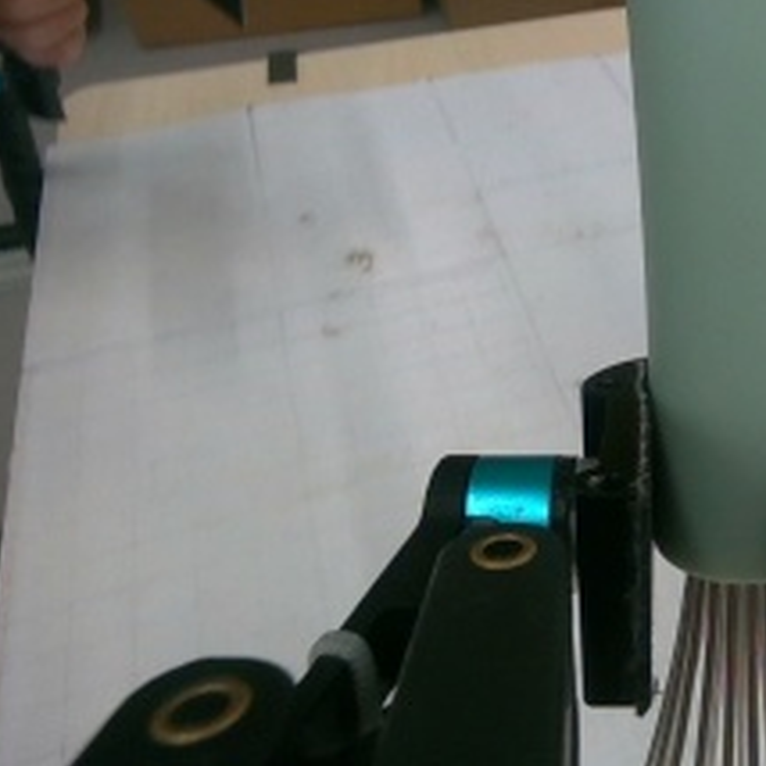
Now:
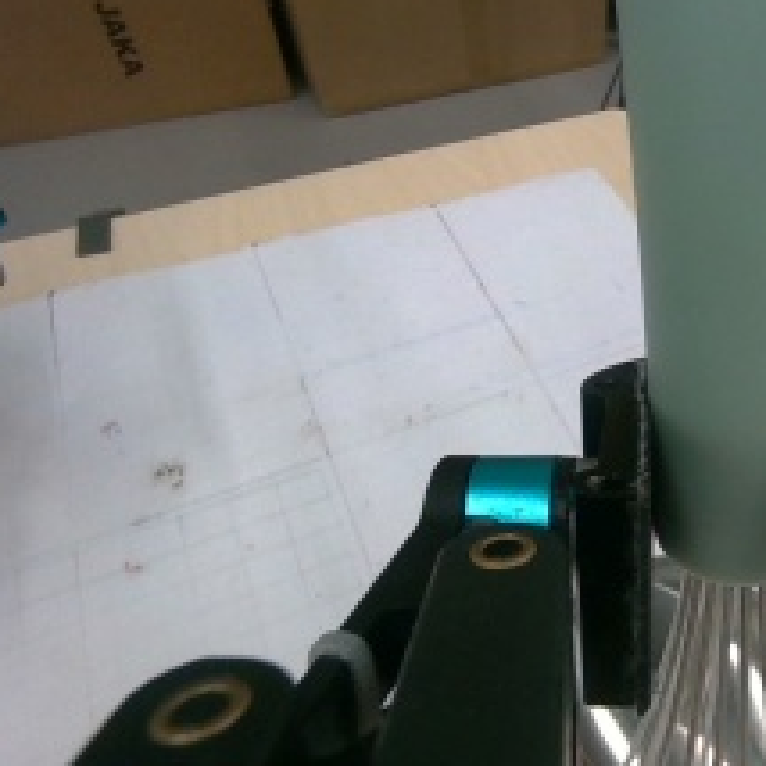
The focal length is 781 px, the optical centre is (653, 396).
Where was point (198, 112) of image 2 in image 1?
[333, 24]
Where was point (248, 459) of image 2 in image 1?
[431, 253]
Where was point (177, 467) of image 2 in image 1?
[366, 254]
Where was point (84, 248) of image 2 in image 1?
[274, 77]
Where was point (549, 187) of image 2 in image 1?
hidden
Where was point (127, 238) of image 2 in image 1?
[311, 71]
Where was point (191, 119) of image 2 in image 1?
[326, 31]
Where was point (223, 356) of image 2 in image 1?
[405, 167]
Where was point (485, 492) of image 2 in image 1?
on the gripper
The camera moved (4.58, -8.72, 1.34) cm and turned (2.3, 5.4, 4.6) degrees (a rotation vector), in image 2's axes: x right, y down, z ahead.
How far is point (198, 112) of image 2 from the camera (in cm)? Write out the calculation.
Match in image 1: (333, 24)
Lens distortion: small
Without the rotation = (333, 24) rotated by (-2.3, -5.4, -4.6) degrees = (221, 76)
Parallax in y = 76 - 112 = -36 px
Pixels from centre = 76 - 396 = -320 px
Depth = (focal length × move down - pixels from centre × move ahead) / parallax = (781 × (-8.72) - (-320) × 1.34) / (-36) = (-6810.32 - (-428.8)) / (-36) = -6381.52 / (-36) = 177.3 cm
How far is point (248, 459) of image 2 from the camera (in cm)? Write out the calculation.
Match in image 1: (431, 253)
Lens distortion: small
Without the rotation = (431, 253) rotated by (-2.3, -5.4, -4.6) degrees = (341, 303)
Parallax in y = 303 - 459 = -156 px
Pixels from centre = 303 - 396 = -93 px
Depth = (focal length × move down - pixels from centre × move ahead) / parallax = (781 × (-8.72) - (-93) × 1.34) / (-156) = (-6810.32 - (-124.62)) / (-156) = -6685.7 / (-156) = 42.9 cm
